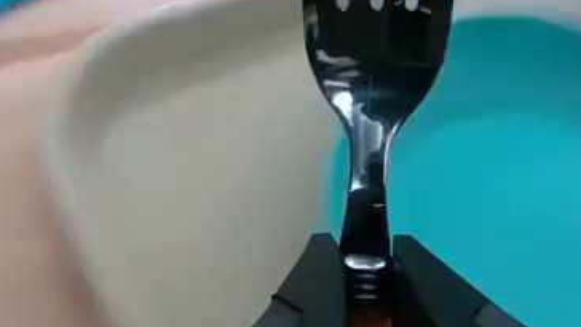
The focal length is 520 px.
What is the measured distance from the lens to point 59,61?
246mm

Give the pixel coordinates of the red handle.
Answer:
(367, 321)

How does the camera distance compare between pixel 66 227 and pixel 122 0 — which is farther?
pixel 122 0

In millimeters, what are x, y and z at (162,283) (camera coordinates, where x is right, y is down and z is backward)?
(-51, 48, -212)

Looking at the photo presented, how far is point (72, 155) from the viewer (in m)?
0.23

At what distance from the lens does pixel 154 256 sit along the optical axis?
0.22 m

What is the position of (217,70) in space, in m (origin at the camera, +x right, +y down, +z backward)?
(-0.035, -0.045, -0.257)

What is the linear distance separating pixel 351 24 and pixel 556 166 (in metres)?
0.20

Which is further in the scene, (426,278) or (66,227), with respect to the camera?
(66,227)

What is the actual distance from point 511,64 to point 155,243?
203 mm

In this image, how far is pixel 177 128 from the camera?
24.1cm

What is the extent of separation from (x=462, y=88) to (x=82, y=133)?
0.18 meters

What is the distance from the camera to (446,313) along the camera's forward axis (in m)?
0.07

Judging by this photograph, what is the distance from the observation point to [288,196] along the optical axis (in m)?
0.24

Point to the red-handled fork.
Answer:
(375, 27)

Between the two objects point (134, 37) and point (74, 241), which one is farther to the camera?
point (134, 37)

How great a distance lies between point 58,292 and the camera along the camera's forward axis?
20.5 cm

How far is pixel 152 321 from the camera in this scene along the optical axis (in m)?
0.20
